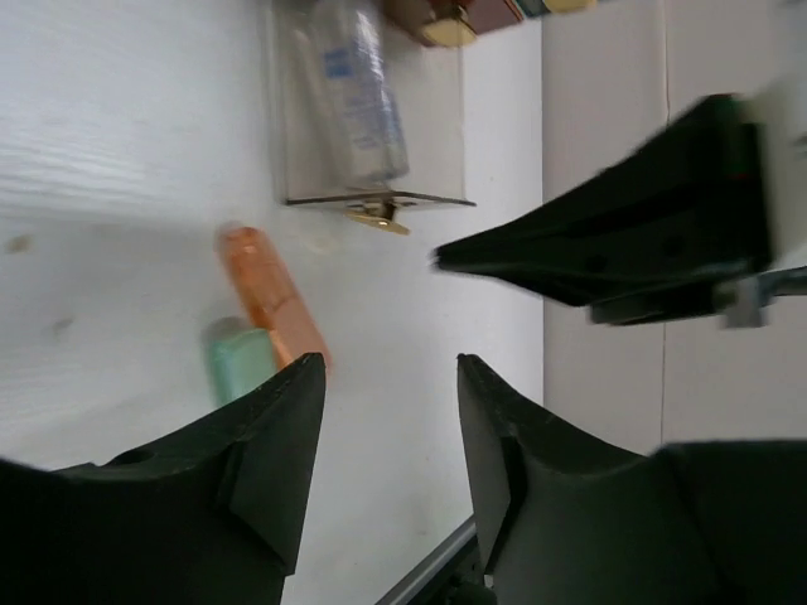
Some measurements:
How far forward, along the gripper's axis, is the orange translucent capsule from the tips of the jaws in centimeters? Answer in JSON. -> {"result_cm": 5.8}
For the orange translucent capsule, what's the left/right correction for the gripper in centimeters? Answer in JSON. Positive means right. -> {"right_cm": -5.3}
